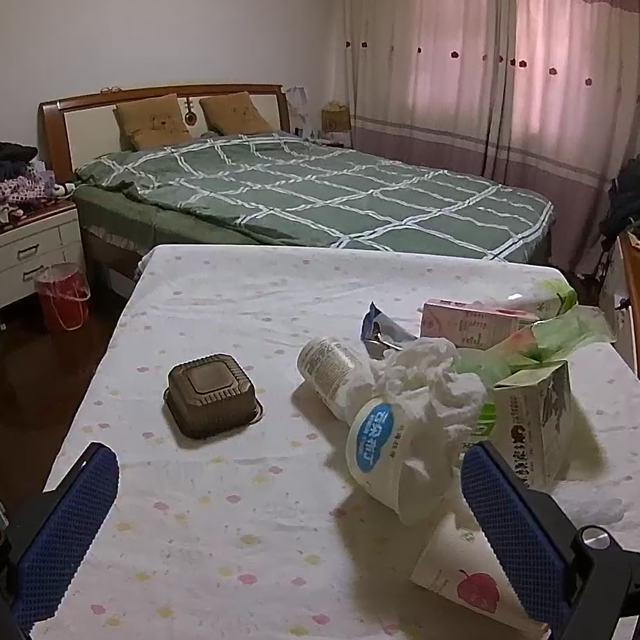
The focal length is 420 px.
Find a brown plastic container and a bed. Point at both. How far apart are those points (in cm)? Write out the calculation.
Brown plastic container: at (213, 398), depth ≈ 31.6 cm
Bed: at (309, 191), depth ≈ 170.6 cm
Gap across the image ≈ 66.7 cm
Depth gap = 170.6 - 31.6 = 139.0 cm
Straight-line distance = √(gap across the image² + depth gap²) = √(66.7² + 139.0²) = 154.2 cm
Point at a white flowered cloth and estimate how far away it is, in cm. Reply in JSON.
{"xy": [220, 567], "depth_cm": 22.5}
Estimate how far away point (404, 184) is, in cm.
192.8
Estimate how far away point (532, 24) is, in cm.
201.5
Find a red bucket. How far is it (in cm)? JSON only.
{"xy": [62, 297], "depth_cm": 171.3}
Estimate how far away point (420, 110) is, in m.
2.903
